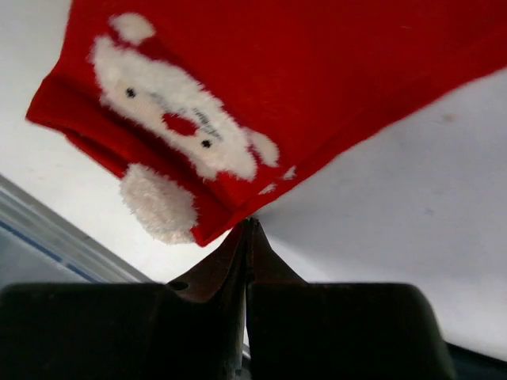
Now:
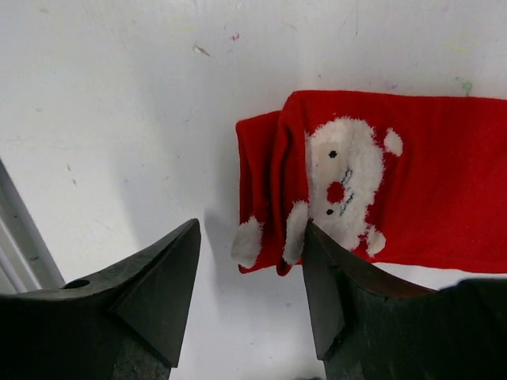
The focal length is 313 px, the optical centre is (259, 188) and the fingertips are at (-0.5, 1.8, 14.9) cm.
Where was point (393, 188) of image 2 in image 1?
[200, 71]
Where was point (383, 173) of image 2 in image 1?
[174, 66]
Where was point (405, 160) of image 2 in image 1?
[162, 31]
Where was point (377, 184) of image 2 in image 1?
[192, 81]
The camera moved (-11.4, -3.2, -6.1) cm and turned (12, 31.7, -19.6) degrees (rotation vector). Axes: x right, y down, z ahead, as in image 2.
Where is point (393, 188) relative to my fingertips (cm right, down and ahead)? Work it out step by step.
Same point in image 1: (200, 71)
Lens distortion: small
Without the rotation = (200, 71) rotated by (-12, -31.7, 19.6) degrees = (38, 73)
Shift in x = 38 - 393 = -355 px
Pixels from centre = 38 - 259 = -221 px
Depth = (focal length * move right - pixels from centre * move ahead) / shift = (313 * (-11.4) - (-221) * (-6.1)) / (-355) = (-3568.2 - 1348.1) / (-355) = -4916.3 / (-355) = 13.8 cm
Right of the camera = (x - centre x) * depth / focal length = (393 - 259) * 13.8 / 313 = 5.9 cm
Down from the camera = (y - centre y) * depth / focal length = (188 - 188) * 13.8 / 313 = 0.0 cm
From the fingertips = (right, down, depth) - fingertips = (5.9, 0.0, 13.8) - (-0.5, 1.8, 14.9) = (6.4, -1.8, -1.1) cm
Between the fingers? no
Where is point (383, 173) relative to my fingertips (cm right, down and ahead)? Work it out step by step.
Same point in image 1: (174, 66)
Lens distortion: small
Without the rotation = (174, 66) rotated by (-12, -31.7, 19.6) degrees = (5, 50)
Shift in x = 5 - 383 = -378 px
Pixels from centre = 5 - 259 = -254 px
Depth = (focal length * move right - pixels from centre * move ahead) / shift = (313 * (-11.4) - (-254) * (-6.1)) / (-378) = (-3568.2 - 1549.4) / (-378) = -5117.6 / (-378) = 13.5 cm
Right of the camera = (x - centre x) * depth / focal length = (383 - 259) * 13.5 / 313 = 5.3 cm
Down from the camera = (y - centre y) * depth / focal length = (173 - 188) * 13.5 / 313 = -0.6 cm
From the fingertips = (right, down, depth) - fingertips = (5.3, -0.6, 13.5) - (-0.5, 1.8, 14.9) = (5.8, -2.4, -1.4) cm
Between the fingers? no
